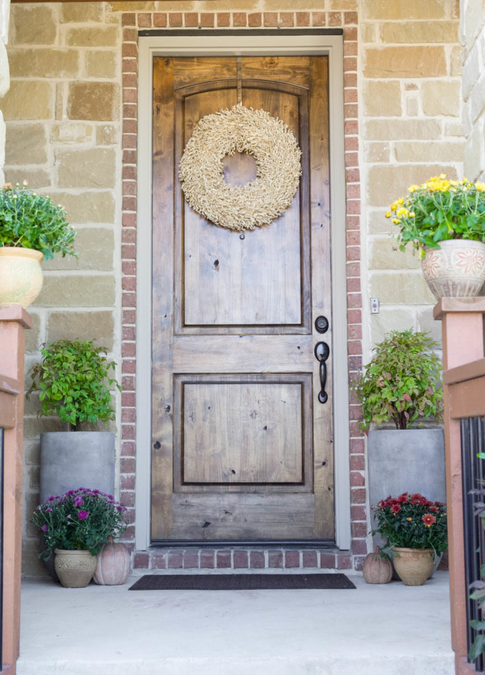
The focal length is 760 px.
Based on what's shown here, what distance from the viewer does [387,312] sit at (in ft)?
12.9

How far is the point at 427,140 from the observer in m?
4.03

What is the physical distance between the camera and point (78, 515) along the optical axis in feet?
10.8

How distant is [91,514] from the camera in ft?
10.9

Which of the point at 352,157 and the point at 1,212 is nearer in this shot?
the point at 1,212

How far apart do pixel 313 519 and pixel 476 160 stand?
216 cm

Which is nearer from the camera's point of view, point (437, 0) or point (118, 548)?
point (118, 548)

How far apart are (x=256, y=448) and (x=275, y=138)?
166 cm

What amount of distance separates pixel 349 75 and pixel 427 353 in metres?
1.54

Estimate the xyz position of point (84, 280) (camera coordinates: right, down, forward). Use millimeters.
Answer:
(-829, -298, 3963)

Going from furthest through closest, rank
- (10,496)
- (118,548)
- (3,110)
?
(3,110) → (118,548) → (10,496)

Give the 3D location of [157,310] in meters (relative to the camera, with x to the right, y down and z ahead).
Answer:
(-0.46, -0.15, 4.04)

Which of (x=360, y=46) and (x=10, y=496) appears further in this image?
(x=360, y=46)

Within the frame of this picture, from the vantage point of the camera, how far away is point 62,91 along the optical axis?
4.05m

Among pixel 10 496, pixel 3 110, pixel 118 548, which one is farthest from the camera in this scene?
pixel 3 110

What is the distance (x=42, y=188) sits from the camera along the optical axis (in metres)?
4.02

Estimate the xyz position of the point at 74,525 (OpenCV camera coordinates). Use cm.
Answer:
(-73, 82, 332)

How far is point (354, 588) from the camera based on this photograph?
3293 mm

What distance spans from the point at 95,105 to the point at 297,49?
1.14 m

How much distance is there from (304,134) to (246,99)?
37cm

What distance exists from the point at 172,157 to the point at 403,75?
4.32 ft

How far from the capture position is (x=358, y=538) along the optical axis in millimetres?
3816

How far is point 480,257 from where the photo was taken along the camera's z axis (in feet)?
7.32
